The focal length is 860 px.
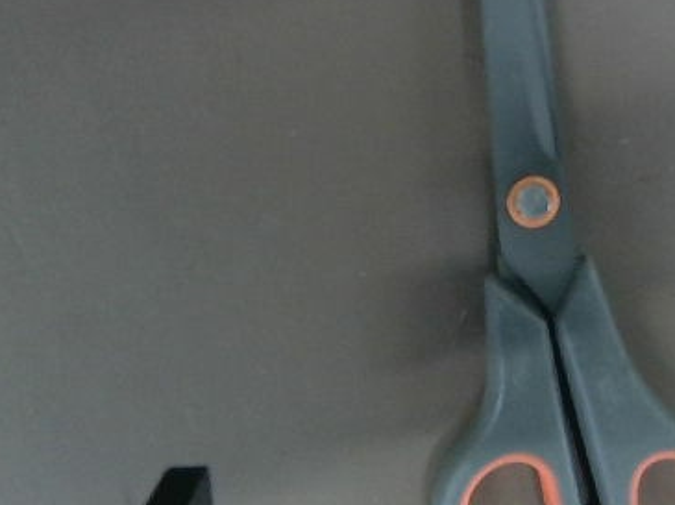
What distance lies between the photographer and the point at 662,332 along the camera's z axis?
0.616ft

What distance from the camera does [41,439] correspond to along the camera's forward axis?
0.647 feet

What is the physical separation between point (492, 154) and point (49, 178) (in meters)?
0.093

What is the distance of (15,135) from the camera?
182mm

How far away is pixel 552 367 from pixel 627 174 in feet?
0.146

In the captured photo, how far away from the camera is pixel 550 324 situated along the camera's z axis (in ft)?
0.603

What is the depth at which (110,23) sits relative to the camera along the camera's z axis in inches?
6.93

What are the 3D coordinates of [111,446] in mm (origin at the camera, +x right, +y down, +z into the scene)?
(-50, 44, 197)

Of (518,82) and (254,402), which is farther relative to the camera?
(254,402)

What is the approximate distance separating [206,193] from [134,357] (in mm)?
40

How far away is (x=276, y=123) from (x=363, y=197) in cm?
2.4

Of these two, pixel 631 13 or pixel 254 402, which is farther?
pixel 254 402

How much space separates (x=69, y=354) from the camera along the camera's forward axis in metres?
0.193

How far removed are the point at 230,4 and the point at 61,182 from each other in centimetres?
5.1

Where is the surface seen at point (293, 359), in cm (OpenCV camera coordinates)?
(-1.0, 2.4, 19.2)

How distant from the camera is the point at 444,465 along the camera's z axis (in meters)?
0.194

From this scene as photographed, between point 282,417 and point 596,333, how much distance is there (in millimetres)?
72

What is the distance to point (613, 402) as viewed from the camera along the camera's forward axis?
0.598 ft

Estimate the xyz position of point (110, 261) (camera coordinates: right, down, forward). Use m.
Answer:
(-0.048, 0.002, 0.187)

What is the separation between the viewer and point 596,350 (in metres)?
0.180
